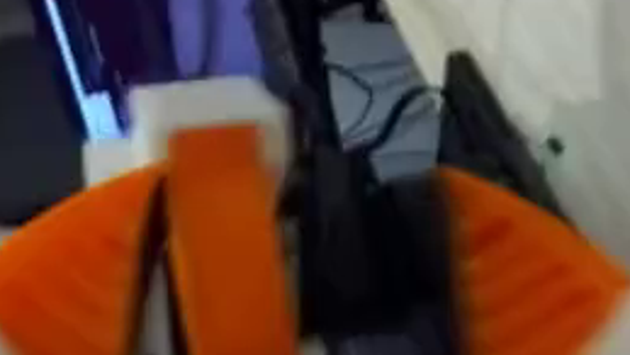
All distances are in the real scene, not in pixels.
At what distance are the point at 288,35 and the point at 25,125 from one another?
2.859 m

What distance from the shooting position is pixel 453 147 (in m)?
0.506

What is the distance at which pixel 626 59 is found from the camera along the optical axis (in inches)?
13.17

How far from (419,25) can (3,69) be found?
3.437 m

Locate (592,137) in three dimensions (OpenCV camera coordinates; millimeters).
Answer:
(114, -17, 371)

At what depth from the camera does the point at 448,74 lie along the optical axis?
0.509m

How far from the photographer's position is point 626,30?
331mm

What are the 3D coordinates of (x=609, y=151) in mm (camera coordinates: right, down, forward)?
(117, -10, 360)

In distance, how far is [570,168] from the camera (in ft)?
1.303

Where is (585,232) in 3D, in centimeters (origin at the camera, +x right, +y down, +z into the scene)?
(11.8, 2.4, 39.5)

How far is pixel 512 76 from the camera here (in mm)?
443

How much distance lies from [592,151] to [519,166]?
0.061 m

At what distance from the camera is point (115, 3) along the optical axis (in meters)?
2.207

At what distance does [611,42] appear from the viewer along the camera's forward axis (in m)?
0.342

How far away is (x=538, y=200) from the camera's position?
1.381 feet
